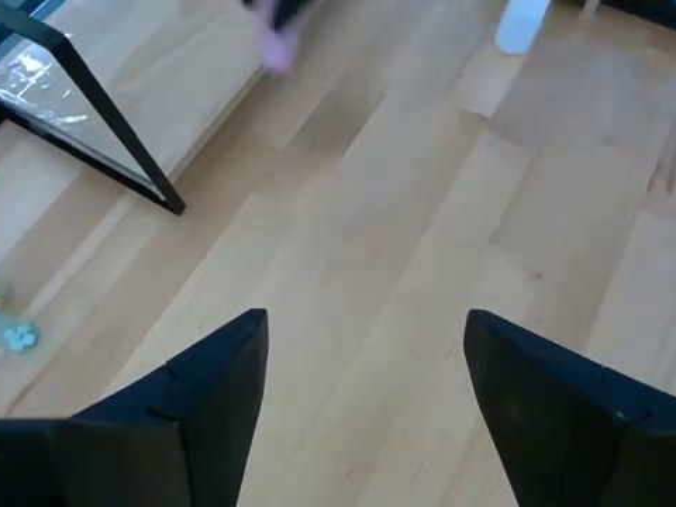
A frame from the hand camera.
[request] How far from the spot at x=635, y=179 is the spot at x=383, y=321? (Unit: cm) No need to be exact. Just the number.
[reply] 25
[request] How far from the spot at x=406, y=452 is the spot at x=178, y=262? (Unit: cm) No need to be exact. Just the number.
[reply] 22
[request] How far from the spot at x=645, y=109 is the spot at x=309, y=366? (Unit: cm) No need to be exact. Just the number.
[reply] 38
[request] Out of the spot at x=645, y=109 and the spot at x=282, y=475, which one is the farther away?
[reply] spot at x=645, y=109
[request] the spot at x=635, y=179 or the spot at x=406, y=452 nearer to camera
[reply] spot at x=406, y=452
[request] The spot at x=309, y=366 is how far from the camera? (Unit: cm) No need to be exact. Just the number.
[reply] 33
